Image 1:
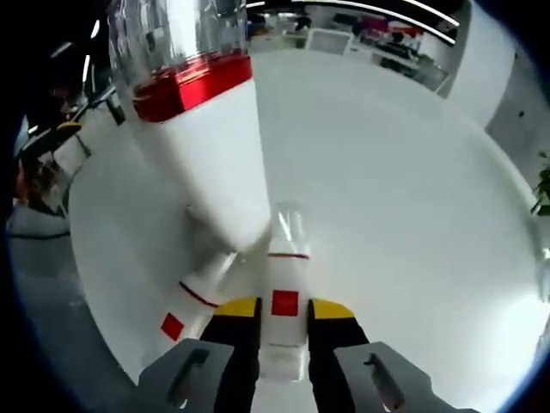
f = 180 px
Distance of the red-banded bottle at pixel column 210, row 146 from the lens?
0.052 m

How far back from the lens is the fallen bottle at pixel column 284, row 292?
0.099 m

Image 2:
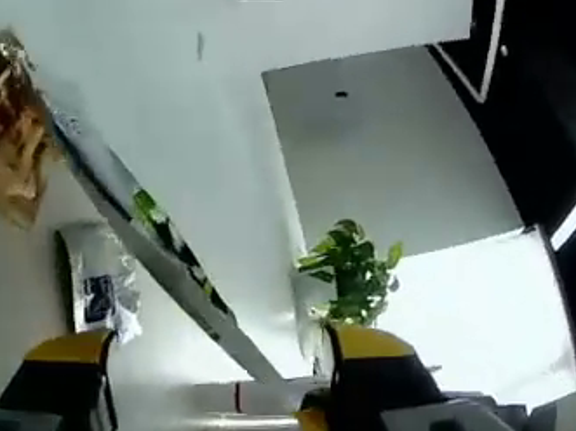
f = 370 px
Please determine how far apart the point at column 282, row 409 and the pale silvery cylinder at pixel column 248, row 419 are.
0.038 m

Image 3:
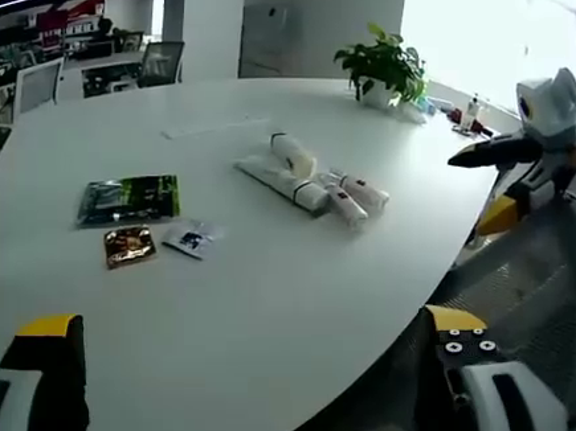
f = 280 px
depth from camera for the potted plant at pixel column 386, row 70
0.965 m

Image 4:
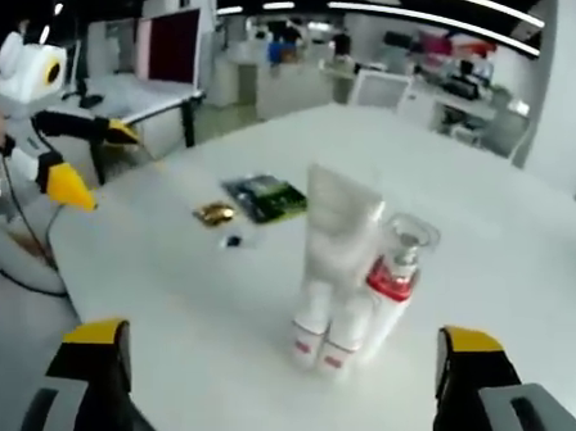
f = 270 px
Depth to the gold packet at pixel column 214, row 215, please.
0.442 m

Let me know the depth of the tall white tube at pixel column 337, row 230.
0.195 m

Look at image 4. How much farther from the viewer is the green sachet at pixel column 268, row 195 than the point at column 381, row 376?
0.261 m

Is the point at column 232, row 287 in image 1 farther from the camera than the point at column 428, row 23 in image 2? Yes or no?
No

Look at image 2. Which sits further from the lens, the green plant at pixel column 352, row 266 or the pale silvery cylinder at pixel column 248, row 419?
The green plant

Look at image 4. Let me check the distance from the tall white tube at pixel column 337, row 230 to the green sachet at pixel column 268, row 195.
0.314 m

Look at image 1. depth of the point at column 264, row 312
0.093 m

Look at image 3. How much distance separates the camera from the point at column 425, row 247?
0.390 m

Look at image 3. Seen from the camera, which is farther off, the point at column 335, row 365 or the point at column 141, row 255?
The point at column 141, row 255

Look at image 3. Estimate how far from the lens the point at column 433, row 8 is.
1.763 m

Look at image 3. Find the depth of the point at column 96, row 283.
0.249 m

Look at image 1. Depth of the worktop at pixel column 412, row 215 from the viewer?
0.158 m

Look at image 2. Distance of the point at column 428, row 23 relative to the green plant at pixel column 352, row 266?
2.627 m

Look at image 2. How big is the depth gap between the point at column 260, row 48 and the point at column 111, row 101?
2.644 m

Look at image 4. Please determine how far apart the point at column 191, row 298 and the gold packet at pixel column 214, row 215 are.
0.169 m

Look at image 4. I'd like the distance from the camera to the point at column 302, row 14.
3.842 m

